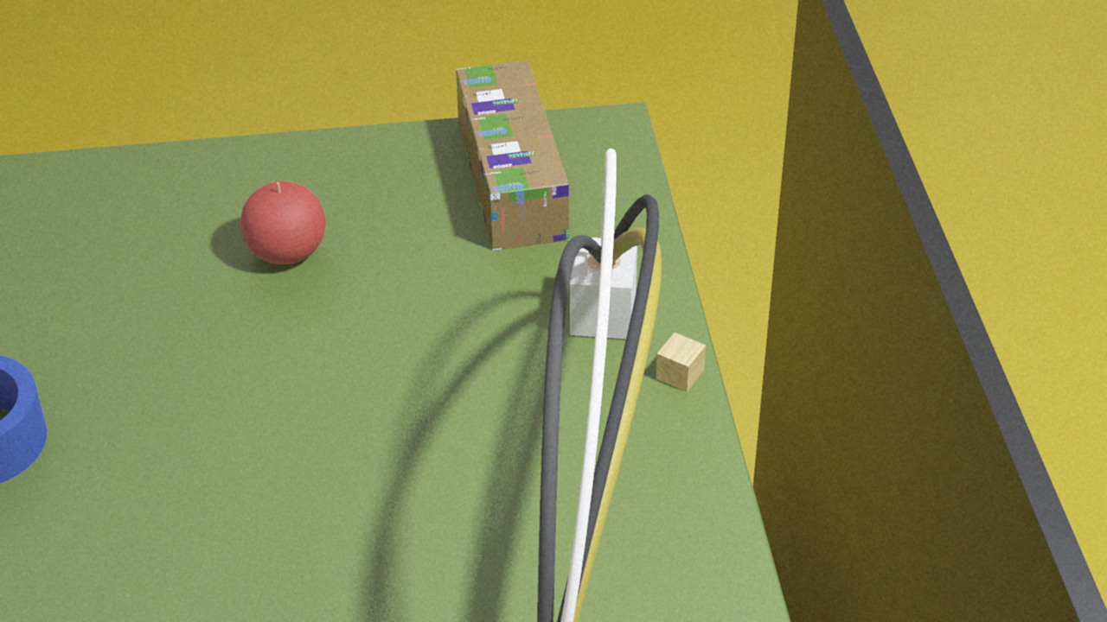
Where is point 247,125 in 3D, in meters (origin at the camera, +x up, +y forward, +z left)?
(0.289, 3.029, 0.476)

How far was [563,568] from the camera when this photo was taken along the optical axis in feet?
4.754

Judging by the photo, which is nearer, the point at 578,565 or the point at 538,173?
the point at 578,565

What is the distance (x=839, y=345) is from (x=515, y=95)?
37.8 centimetres

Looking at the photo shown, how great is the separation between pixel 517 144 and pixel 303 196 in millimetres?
197

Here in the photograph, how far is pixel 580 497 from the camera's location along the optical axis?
121.9 centimetres

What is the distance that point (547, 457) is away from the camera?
1.234 metres

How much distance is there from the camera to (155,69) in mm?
3141

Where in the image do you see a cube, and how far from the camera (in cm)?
[681, 362], 157.0 cm

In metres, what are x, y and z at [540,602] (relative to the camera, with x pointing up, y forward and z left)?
(-0.185, 1.234, 0.009)

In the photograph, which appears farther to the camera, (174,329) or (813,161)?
(813,161)

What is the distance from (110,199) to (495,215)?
36.4 cm

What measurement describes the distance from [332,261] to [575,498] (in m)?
0.351

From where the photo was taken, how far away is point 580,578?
4.108ft

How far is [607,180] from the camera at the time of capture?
4.444ft

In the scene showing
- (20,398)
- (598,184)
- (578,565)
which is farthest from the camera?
(598,184)

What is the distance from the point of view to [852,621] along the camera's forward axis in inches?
72.84

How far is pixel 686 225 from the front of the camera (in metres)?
2.843
